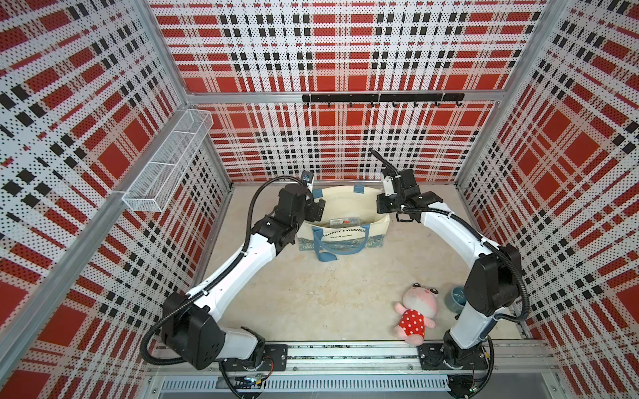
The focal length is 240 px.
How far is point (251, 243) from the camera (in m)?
0.52
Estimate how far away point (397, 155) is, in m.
1.18
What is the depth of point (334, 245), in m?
1.00
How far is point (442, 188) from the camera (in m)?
1.23
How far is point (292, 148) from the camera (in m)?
1.13
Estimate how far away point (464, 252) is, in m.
0.52
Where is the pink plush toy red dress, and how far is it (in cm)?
(418, 308), 78.6 cm
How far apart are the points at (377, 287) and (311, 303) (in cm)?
24.6
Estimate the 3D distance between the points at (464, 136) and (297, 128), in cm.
73.1
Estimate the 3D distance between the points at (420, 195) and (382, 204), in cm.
16.5
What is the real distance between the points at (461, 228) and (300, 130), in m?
0.77
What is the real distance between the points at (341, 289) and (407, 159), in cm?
70.1
